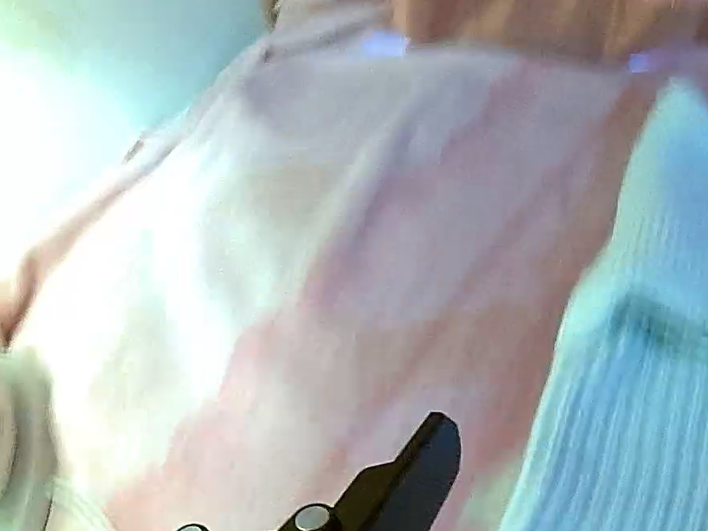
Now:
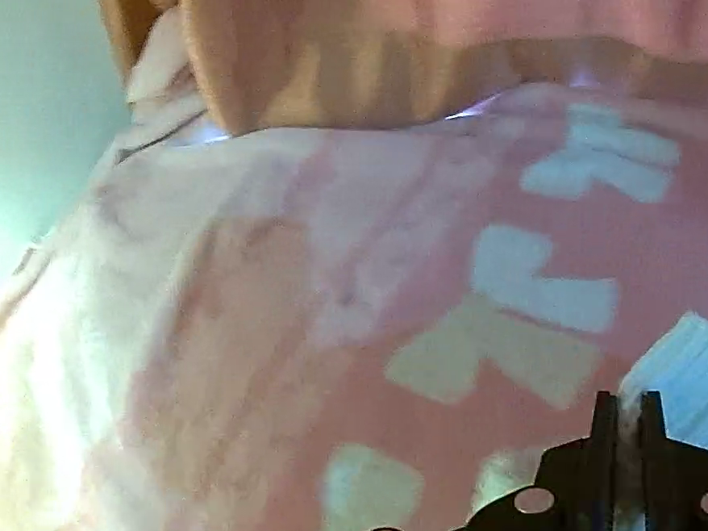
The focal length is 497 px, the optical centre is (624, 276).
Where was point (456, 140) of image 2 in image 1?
[643, 84]
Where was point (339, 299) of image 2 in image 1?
[567, 202]
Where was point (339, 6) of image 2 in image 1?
out of view
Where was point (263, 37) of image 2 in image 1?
out of view
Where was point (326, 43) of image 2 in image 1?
out of view
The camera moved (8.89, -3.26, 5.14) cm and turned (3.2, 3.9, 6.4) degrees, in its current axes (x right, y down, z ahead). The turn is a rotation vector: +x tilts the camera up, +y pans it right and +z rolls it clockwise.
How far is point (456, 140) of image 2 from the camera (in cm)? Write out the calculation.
Match in image 1: (643, 84)
Lens distortion: too large to triangulate
Depth by eye ≈ 31.3 cm
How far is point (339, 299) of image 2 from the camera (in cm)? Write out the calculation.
Match in image 1: (567, 202)
Lens distortion: too large to triangulate
Depth by eye ≈ 21.8 cm
